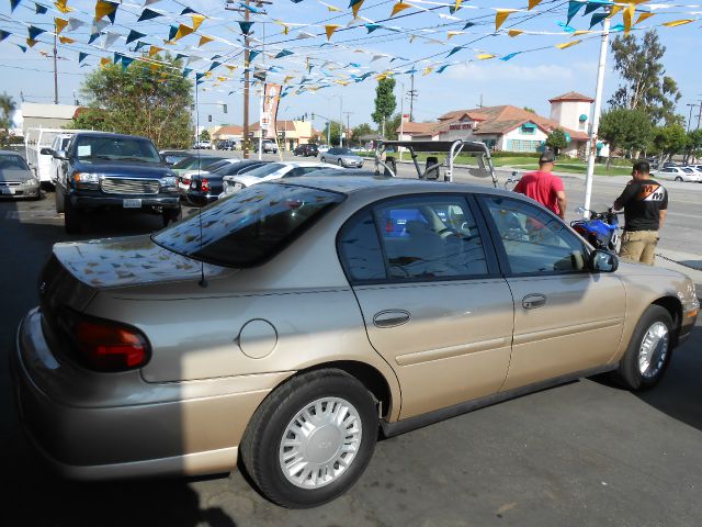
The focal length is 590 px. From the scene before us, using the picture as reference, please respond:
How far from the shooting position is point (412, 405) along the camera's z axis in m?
3.08

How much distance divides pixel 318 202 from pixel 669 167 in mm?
57349

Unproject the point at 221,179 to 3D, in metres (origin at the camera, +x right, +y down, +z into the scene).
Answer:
(-3.23, -2.08, 14.57)

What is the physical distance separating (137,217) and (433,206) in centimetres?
1107

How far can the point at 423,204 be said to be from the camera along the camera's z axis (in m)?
3.34

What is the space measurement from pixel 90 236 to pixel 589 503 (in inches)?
377

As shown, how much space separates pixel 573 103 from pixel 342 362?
8339cm

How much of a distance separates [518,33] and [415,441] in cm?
729

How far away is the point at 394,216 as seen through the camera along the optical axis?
3.19 meters

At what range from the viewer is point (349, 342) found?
2734mm

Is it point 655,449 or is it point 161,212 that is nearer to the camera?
point 655,449

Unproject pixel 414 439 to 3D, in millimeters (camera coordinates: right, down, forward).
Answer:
(385, 1076, 3586)

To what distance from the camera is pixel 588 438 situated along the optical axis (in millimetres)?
3721

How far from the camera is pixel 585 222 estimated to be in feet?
27.7

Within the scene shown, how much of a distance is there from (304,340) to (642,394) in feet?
10.2

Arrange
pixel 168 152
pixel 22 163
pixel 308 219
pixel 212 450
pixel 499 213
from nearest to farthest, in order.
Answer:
pixel 212 450 → pixel 308 219 → pixel 499 213 → pixel 22 163 → pixel 168 152

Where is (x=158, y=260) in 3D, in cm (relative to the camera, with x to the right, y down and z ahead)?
(-98, -1, 297)

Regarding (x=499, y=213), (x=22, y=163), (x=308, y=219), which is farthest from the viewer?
(x=22, y=163)

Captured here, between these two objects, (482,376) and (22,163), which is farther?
(22,163)

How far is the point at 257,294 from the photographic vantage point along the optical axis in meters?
2.60

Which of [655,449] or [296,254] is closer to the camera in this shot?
[296,254]

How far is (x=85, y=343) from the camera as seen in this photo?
2.37 m

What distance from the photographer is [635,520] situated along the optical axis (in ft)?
9.45
